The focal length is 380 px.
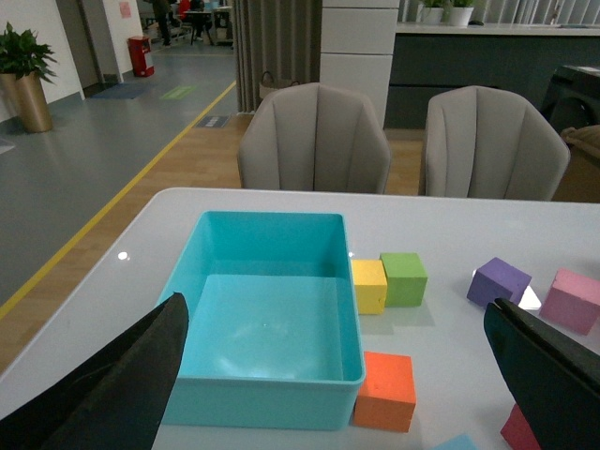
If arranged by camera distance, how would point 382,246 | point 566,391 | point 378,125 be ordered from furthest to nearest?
point 378,125, point 382,246, point 566,391

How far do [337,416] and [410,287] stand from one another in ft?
0.779

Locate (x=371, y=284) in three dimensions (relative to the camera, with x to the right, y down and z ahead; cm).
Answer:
(10.4, 7.8, 53.9)

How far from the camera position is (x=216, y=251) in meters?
0.667

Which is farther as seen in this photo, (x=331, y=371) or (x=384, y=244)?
(x=384, y=244)

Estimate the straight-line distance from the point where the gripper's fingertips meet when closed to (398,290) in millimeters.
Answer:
489

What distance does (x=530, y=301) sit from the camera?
1.966ft

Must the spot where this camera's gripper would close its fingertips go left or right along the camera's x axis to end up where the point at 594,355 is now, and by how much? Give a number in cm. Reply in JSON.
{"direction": "right", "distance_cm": 5.1}

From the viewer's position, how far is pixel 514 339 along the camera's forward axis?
88 millimetres

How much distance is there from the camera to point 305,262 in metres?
0.673

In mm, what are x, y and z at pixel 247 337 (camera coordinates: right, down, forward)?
(-75, 154, 535)

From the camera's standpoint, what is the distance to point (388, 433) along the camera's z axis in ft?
1.384

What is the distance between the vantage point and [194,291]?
0.570 meters

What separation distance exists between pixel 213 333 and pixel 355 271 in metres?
0.228

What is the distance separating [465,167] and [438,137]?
0.116m

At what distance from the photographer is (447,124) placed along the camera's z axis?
992 mm

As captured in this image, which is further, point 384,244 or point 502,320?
point 384,244

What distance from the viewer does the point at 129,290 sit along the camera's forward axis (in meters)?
0.625

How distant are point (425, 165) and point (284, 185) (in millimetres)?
386

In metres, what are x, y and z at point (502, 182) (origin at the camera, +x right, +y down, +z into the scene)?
(0.558, -0.131, 1.024)

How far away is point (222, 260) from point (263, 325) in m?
0.174

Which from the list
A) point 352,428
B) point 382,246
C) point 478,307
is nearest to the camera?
point 352,428

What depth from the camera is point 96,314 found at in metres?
0.577

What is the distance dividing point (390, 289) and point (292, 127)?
1.913ft

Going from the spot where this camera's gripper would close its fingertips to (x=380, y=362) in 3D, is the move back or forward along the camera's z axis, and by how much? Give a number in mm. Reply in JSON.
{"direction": "forward", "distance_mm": 327}

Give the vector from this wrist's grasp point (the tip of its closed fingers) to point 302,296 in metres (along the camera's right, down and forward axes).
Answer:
(-0.004, 0.087, 0.505)

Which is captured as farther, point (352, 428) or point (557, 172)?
point (557, 172)
